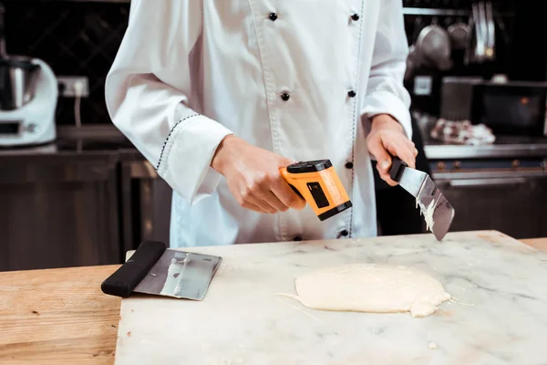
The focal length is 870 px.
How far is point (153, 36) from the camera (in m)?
1.361
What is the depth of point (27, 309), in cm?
121.7
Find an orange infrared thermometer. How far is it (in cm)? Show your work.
Location: (318, 186)
Edges: (292, 164), (345, 209)
Size in pixels = √((345 - 292)² + (209 - 164)²) = 70 px
Physical size ≈ 10.0 cm
Distance from the camera = focal length × physical size / size in pixels = 870 × 10.0 / 70 = 124.3 cm
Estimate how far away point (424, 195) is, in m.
1.312
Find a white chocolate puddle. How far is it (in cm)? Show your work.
Location: (370, 289)
Edges: (295, 284), (448, 295)
Size in pixels = √((448 - 295)² + (295 - 284)²) = 153 px
Physical size ≈ 21.8 cm
Distance from the camera = focal length × physical size / size in pixels = 870 × 21.8 / 153 = 124.0 cm
